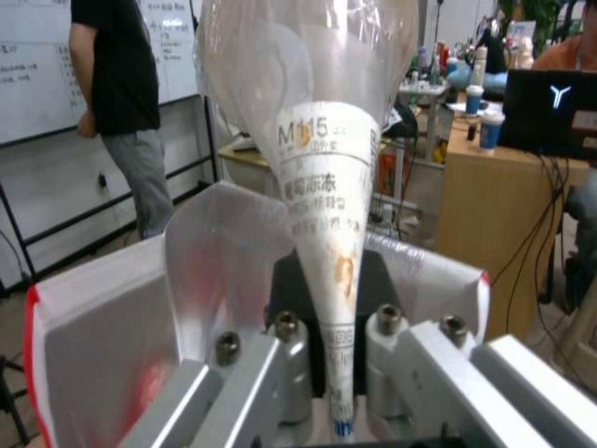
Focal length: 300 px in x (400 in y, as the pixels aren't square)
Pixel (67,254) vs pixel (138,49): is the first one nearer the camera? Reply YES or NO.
NO
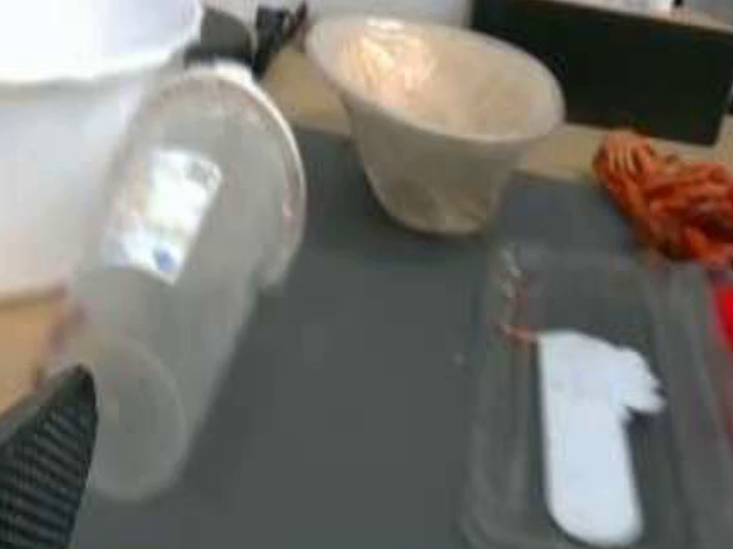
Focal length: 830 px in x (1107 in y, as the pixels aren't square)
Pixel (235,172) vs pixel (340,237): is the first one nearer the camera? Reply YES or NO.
YES
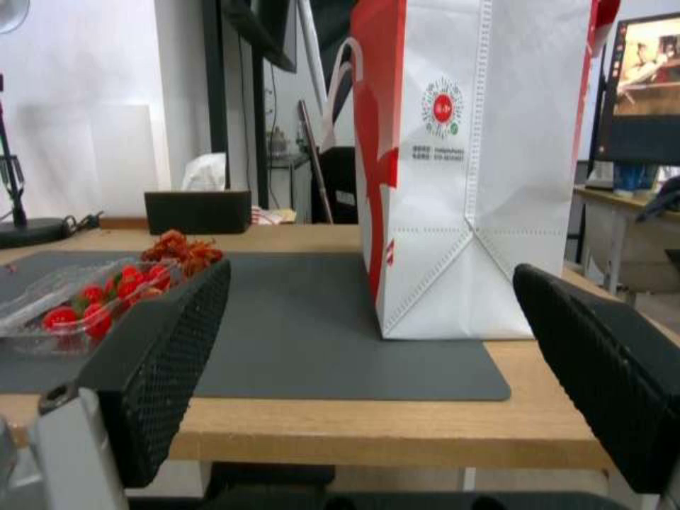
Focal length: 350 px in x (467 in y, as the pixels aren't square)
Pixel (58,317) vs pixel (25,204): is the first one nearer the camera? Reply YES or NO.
YES
